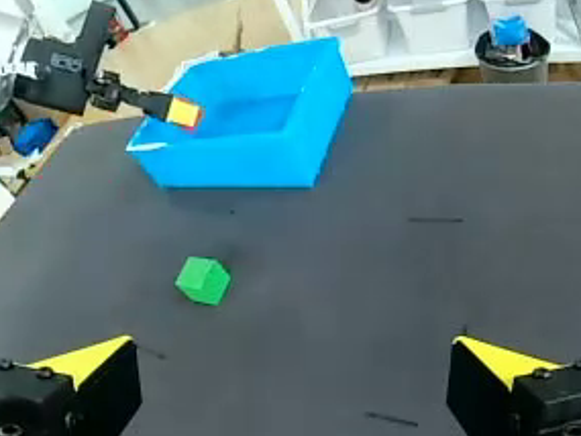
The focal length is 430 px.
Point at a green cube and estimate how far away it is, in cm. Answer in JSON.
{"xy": [202, 280], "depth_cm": 34.7}
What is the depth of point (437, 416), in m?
0.234
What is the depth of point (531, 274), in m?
0.272
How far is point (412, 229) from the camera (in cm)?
34.0
